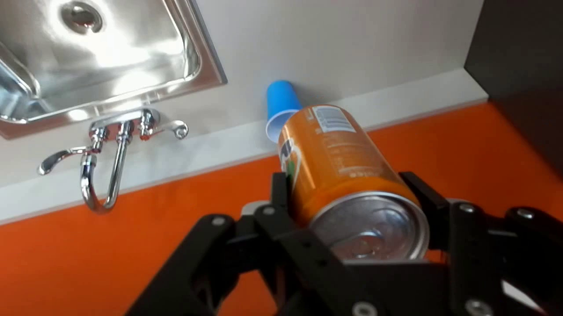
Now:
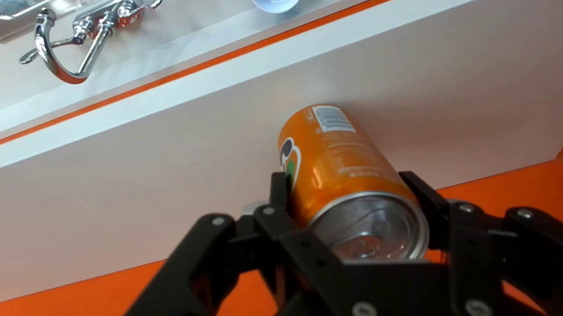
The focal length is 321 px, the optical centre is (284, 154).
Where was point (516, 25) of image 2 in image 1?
out of view
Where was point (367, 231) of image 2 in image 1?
moved
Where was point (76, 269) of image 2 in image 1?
out of view
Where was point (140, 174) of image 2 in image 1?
out of view
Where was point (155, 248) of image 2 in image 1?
out of view
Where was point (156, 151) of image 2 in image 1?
out of view
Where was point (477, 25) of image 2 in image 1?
out of view
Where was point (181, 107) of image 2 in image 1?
out of view
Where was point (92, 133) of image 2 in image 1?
out of view
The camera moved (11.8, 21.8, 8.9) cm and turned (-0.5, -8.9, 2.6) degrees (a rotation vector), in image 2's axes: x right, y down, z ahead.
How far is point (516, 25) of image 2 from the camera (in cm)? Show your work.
Same point in image 1: out of view, so can't triangulate
Depth by eye: about 17.9 cm
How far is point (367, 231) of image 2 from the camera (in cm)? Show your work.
Same point in image 1: it moved, so can't triangulate
Depth by eye: about 13.3 cm
